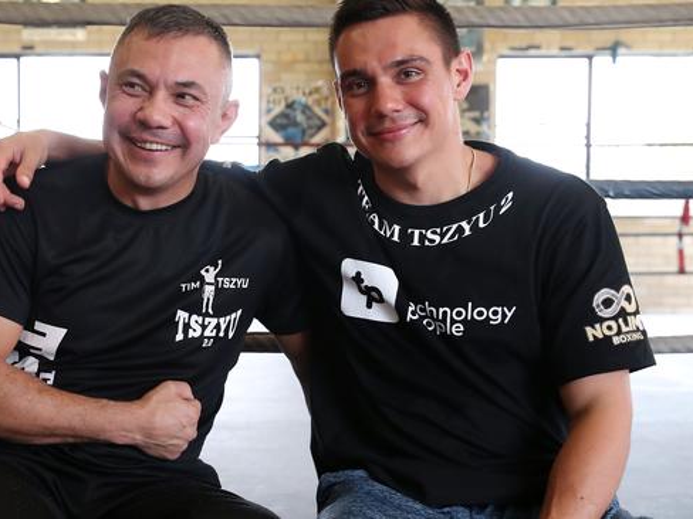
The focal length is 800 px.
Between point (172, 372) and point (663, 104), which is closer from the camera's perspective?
point (172, 372)

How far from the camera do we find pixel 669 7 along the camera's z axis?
5.14 feet

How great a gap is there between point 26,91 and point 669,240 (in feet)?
22.0

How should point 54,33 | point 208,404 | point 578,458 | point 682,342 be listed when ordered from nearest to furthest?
point 578,458 < point 208,404 < point 682,342 < point 54,33

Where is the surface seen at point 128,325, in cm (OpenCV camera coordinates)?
(-31, 9, 113)

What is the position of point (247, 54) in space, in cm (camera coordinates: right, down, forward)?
(-100, -209, 810)

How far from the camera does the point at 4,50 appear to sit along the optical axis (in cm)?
803

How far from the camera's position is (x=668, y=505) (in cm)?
167

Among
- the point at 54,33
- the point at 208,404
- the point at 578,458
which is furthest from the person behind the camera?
the point at 54,33

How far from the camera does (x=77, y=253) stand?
1.11 meters

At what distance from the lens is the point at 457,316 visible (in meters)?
1.11

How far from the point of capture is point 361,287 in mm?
1146

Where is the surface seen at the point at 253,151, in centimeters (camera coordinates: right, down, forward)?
(-95, -110, 810)

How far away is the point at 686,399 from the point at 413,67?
2.23 meters

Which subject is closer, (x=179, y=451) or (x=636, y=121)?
(x=179, y=451)

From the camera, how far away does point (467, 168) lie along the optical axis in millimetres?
1161

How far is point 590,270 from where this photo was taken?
107 cm

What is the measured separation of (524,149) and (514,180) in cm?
721

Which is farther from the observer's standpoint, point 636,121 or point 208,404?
point 636,121

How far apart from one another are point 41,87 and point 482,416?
799 centimetres

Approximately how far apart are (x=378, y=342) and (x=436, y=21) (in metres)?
0.46

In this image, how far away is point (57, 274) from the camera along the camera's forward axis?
1.11 meters

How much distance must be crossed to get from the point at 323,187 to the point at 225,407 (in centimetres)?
157
